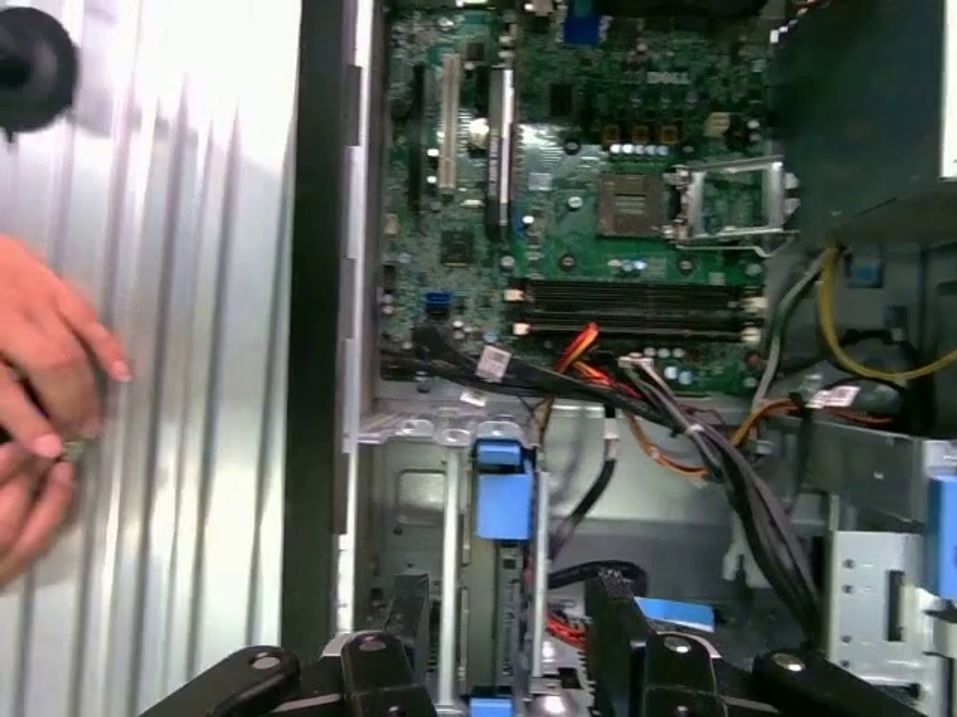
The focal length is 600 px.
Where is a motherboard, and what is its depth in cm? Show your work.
Position in the image: (583, 165)
Endpoints: (385, 188), (772, 202)
Size in the image = sqrt((772 - 385)^2 + (202 - 188)^2) = 387 px
Real size ≈ 24.1 cm
Distance = focal length * real size / size in the image = 600 * 24.1 / 387 = 37.4 cm
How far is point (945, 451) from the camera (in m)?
0.23
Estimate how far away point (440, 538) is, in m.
0.39
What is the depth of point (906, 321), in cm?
38.2
